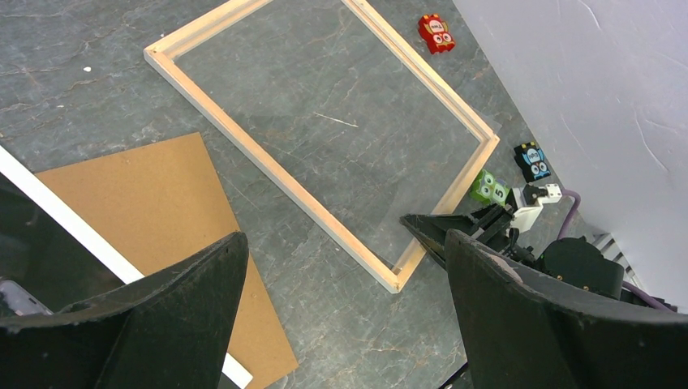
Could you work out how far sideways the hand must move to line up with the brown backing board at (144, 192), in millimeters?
224 mm left.
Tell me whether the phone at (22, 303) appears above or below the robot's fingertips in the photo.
Below.
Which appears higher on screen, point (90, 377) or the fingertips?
The fingertips.
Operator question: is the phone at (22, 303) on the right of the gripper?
No.
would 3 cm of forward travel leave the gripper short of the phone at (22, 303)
Yes.
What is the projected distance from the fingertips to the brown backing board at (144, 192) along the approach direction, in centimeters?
Roughly 16.9 cm.
